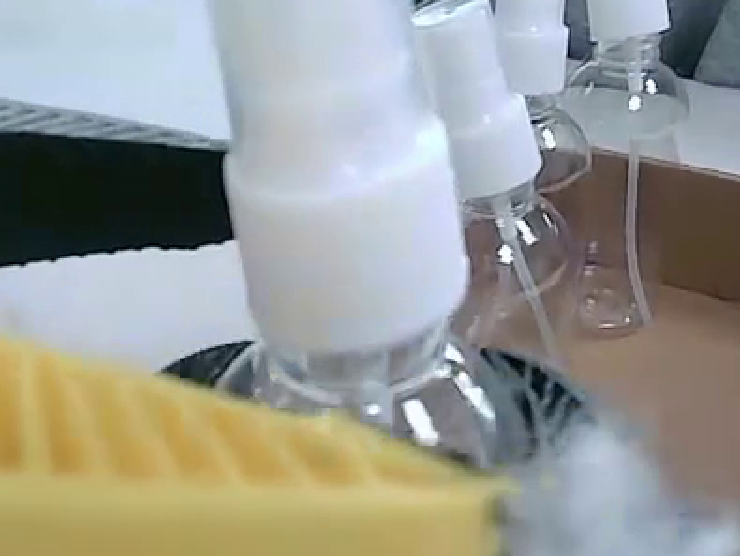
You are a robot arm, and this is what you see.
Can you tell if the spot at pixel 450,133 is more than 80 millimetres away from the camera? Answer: yes
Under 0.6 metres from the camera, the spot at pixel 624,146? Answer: yes
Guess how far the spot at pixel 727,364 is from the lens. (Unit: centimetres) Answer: Somewhere near 28.7 centimetres.
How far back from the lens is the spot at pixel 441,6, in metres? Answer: Approximately 0.177 metres.
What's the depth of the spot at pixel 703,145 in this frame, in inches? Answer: 16.1 inches or so.
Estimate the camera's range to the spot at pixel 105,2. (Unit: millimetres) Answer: That's 645 millimetres.
